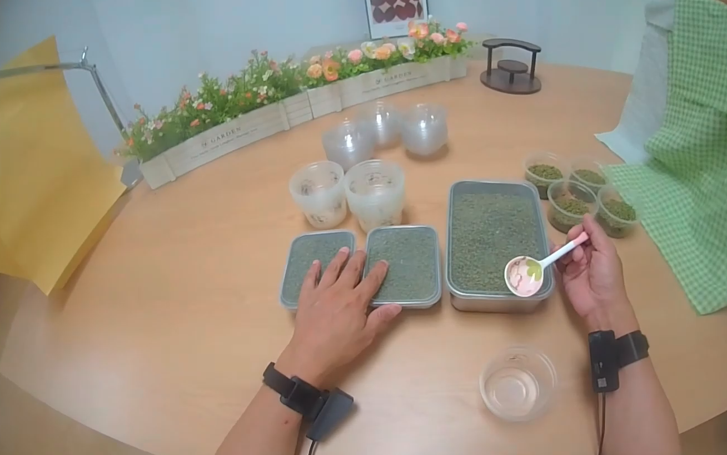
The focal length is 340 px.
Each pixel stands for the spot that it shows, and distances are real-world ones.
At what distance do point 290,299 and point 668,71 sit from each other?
2.876 feet

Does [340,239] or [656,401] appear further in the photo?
[340,239]

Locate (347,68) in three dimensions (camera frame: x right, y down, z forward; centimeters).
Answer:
(-5.1, -42.0, 83.6)

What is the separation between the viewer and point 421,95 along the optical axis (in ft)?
3.03

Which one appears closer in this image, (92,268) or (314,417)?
(314,417)

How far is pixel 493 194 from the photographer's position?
0.53m

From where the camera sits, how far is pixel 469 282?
0.43 metres

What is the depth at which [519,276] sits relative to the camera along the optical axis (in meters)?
0.37

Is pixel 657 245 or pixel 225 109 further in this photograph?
pixel 225 109

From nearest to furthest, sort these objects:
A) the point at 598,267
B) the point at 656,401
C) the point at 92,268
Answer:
the point at 656,401 < the point at 598,267 < the point at 92,268

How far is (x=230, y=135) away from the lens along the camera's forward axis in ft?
2.72

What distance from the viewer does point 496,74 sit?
0.92 metres

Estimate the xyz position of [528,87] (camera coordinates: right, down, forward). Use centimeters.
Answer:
(50.2, -45.1, 91.9)

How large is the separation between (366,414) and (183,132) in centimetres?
76.0

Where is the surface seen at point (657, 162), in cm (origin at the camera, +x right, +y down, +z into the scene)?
(67.1, -16.8, 56.4)

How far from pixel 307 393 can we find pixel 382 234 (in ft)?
0.86

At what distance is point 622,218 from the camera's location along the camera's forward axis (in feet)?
1.51

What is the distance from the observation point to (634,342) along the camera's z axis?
0.28m

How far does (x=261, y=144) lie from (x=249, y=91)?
0.17m

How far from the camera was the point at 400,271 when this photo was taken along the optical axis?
0.49 meters

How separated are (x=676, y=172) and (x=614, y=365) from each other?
1.798 ft

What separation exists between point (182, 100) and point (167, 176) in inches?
8.02

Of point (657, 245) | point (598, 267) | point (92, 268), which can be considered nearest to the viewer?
point (598, 267)
